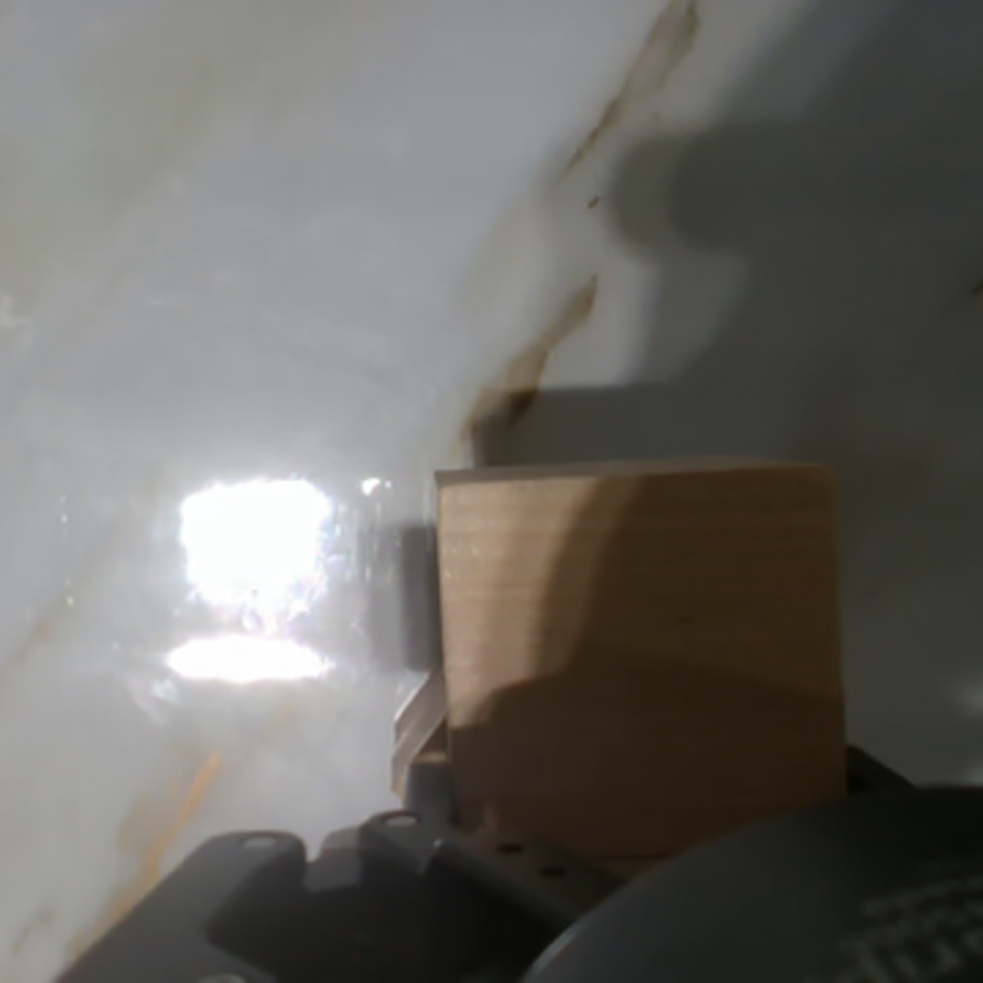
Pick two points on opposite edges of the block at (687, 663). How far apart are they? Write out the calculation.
True size ≈ 6.0 cm
Edge pixels: (445, 672), (838, 658)
Apparent size = √((838 - 445)² + (672 - 658)²) = 393 px
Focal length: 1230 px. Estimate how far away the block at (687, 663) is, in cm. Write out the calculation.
Depth = focal length · true size / apparent size = 1230 · 6.0 / 393 = 18.8 cm
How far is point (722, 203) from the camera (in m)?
0.300
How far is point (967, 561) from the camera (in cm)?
30.5
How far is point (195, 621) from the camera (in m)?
0.305
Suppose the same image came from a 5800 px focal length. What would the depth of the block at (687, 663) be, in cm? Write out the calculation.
Depth = focal length · true size / apparent size = 5800 · 6.0 / 393 = 88.5 cm
